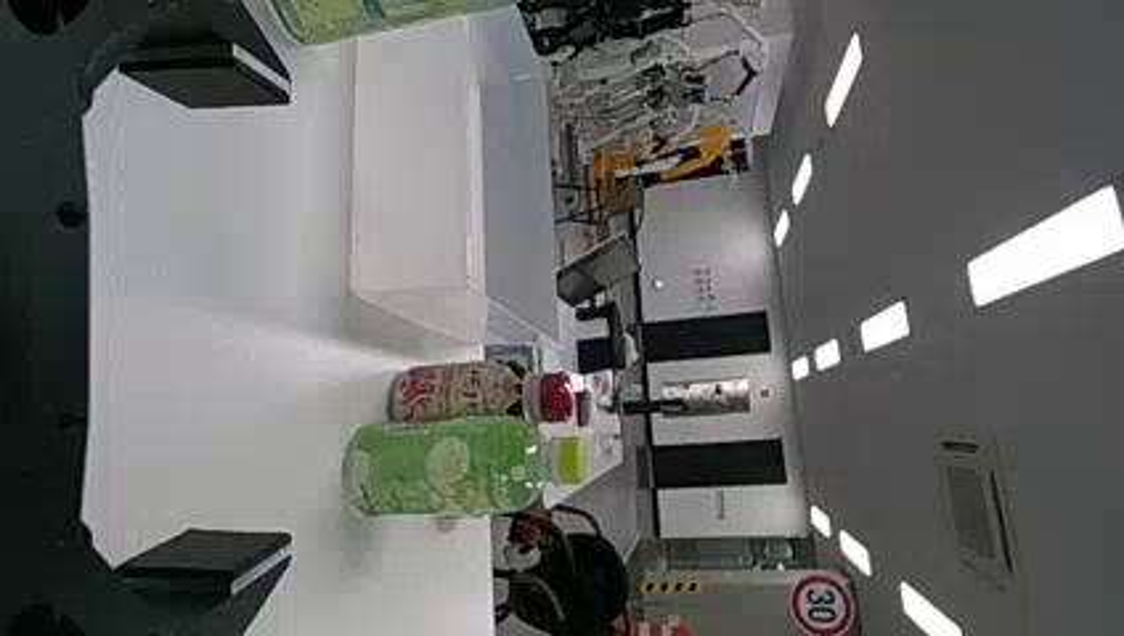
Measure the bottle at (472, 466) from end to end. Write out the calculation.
Real size: about 15.8 cm
Edge pixels: (345, 466), (587, 466)
Size in the image = 587 - 345 = 242 px
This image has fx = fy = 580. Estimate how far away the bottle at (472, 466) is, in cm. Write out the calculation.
Depth = focal length * real size / size in the image = 580 * 15.8 / 242 = 37.9 cm
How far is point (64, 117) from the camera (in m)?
0.083
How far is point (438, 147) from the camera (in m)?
0.400
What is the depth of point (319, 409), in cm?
36.0
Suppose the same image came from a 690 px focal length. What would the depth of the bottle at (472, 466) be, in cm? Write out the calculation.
Depth = focal length * real size / size in the image = 690 * 15.8 / 242 = 45.0 cm
